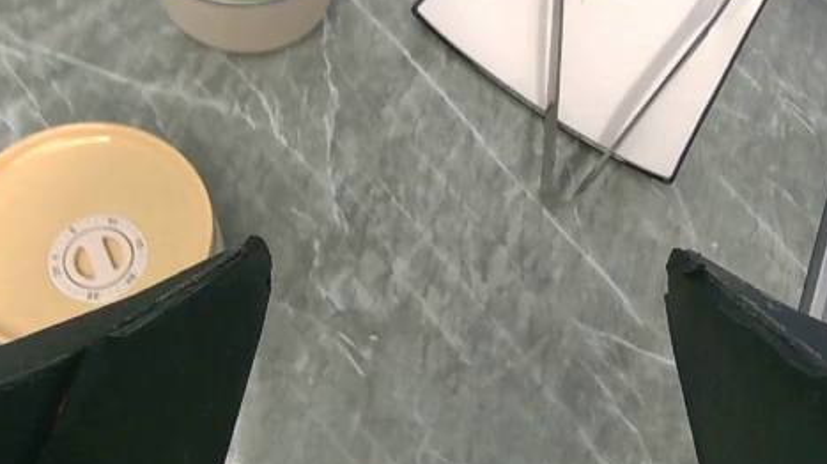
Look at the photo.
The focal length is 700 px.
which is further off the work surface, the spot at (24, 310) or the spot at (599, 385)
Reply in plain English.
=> The spot at (24, 310) is higher.
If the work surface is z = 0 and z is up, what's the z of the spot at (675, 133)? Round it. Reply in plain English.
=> Its height is 2 centimeters.
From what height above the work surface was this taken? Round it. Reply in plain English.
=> The camera is at 42 centimeters.
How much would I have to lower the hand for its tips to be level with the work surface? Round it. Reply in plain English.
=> The tips are 28 centimeters up.
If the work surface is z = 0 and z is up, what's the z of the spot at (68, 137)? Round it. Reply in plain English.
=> Its height is 7 centimeters.
